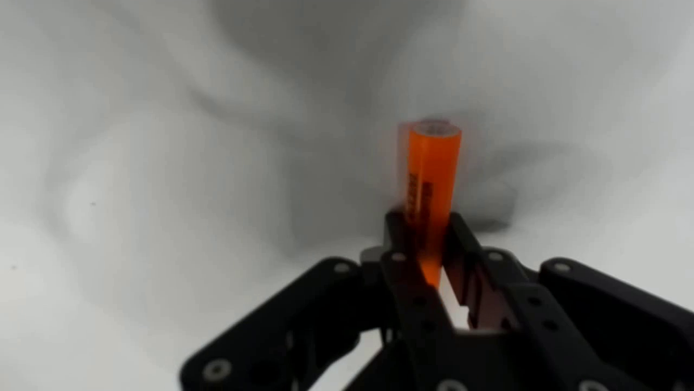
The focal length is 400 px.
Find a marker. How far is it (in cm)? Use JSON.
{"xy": [435, 136], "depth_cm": 13.1}
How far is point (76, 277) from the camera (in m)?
0.174
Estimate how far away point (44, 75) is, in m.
0.136
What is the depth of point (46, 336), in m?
0.190
